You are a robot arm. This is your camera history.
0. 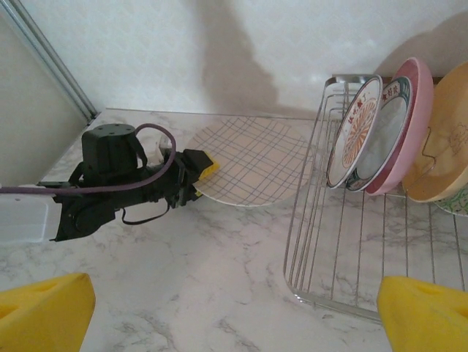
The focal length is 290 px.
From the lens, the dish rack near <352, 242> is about 441 millimeters away.
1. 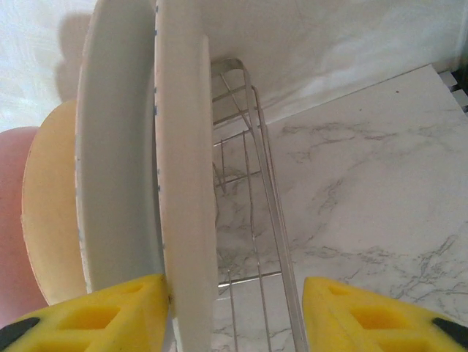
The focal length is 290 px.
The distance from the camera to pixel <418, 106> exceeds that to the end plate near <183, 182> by 199 millimeters.
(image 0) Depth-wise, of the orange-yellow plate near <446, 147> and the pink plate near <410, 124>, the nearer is the pink plate.
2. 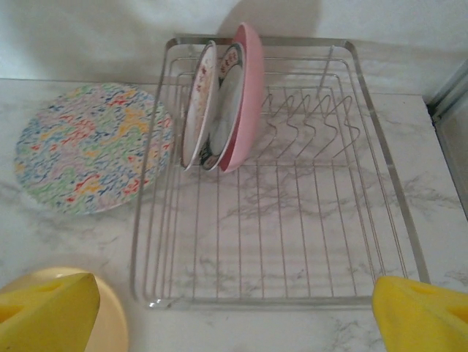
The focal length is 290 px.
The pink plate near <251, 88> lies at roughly 305 millimeters from the camera.
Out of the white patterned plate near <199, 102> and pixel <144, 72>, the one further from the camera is pixel <144, 72>.
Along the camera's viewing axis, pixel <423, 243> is 428 millimeters out.
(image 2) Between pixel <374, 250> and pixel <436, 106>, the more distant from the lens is pixel <436, 106>.
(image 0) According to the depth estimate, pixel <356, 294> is 390 millimeters from the camera.
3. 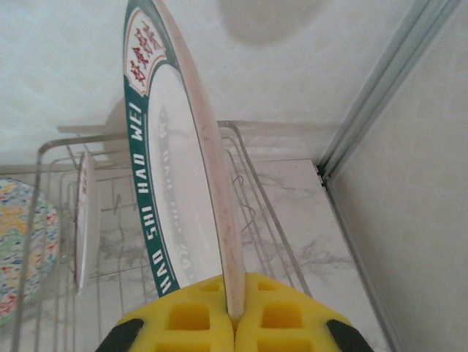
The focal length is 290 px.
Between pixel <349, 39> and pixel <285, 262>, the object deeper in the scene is pixel <285, 262>.
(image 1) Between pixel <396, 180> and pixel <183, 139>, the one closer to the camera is pixel <183, 139>.
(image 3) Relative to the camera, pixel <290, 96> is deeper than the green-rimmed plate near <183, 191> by 302 millimeters.
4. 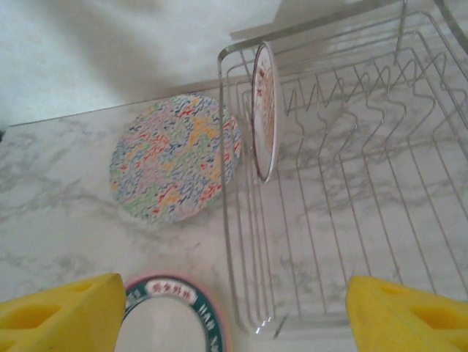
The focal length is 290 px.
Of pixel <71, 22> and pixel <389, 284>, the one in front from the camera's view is pixel <389, 284>.
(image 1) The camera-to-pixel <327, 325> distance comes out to 71 millimeters.
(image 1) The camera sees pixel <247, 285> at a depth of 284 millimeters.
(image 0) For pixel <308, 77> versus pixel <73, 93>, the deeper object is pixel <73, 93>.
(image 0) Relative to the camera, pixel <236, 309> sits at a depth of 414 millimeters.
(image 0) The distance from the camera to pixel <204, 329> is 405 millimeters.
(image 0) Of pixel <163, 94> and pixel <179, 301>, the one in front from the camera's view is pixel <179, 301>.
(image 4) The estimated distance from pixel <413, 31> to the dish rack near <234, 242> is 418 millimeters.
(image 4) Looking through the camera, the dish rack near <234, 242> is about 429 millimeters away.
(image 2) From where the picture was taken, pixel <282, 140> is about 506 millimeters away.
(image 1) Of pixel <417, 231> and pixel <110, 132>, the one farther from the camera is pixel <417, 231>.
